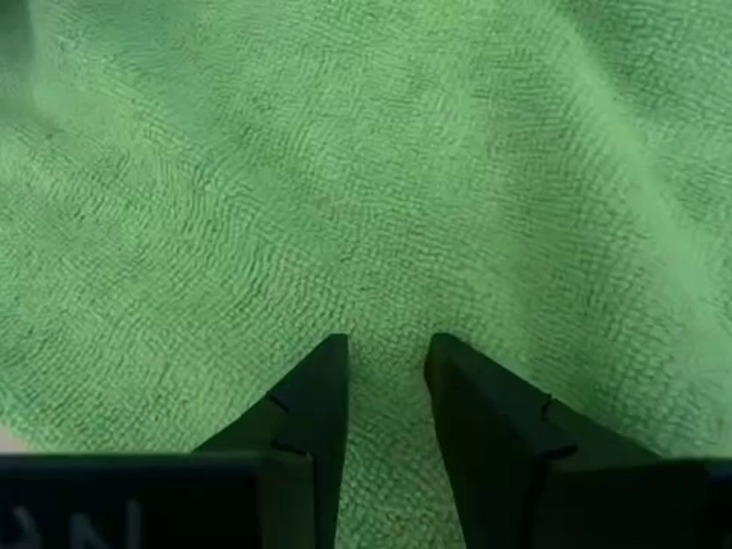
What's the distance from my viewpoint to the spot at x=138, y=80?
Around 14.3 centimeters.
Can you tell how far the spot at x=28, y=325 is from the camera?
I'd say 12.8 centimeters.
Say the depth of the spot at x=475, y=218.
It's 12.0 centimeters away.
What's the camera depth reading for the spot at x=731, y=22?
The camera is 12.0 centimeters from the spot at x=731, y=22.
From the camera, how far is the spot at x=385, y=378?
The depth is 11.1 centimeters.
